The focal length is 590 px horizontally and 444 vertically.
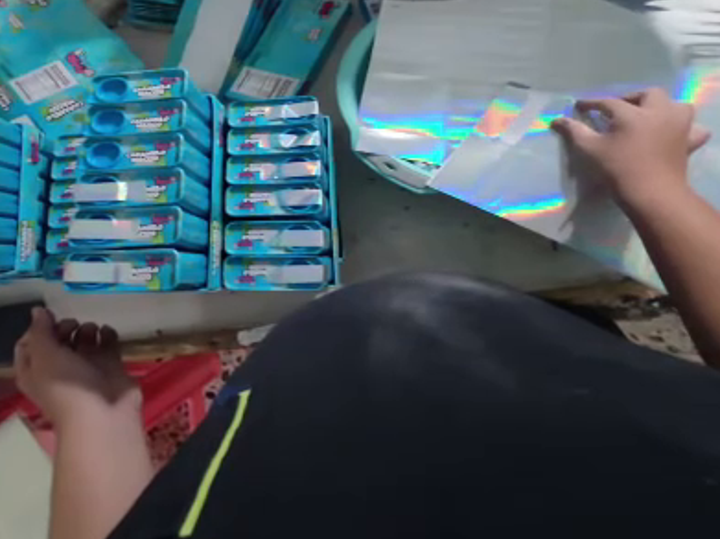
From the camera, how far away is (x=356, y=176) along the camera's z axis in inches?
27.20

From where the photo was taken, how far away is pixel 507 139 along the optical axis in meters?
0.574

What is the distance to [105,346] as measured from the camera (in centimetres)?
54.2

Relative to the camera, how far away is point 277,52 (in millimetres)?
650

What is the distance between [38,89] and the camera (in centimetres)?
64.3

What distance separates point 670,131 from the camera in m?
0.498

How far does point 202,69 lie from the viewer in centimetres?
65.6
